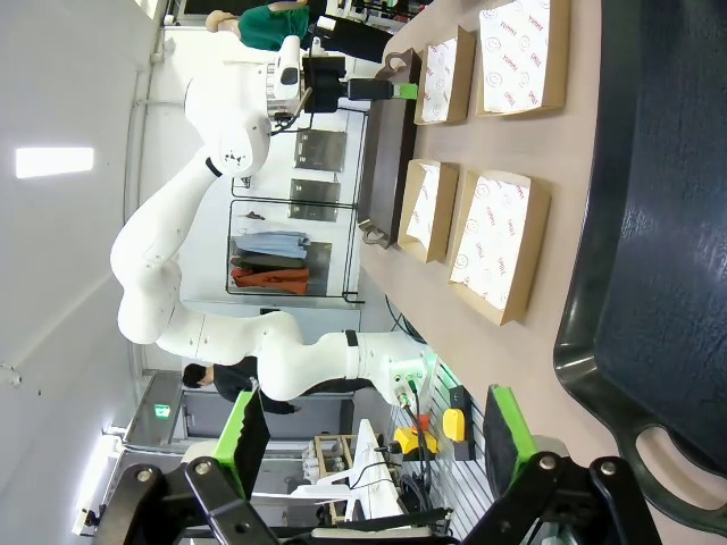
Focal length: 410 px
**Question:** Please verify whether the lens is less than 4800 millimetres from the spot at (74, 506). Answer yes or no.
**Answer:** yes

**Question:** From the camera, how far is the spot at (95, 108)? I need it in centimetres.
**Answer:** 260.1

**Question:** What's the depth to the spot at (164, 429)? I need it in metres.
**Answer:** 3.904

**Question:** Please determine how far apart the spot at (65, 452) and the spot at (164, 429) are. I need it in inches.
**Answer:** 62.1

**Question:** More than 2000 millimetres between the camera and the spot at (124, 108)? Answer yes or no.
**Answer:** yes

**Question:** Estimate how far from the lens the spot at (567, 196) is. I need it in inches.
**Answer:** 13.1

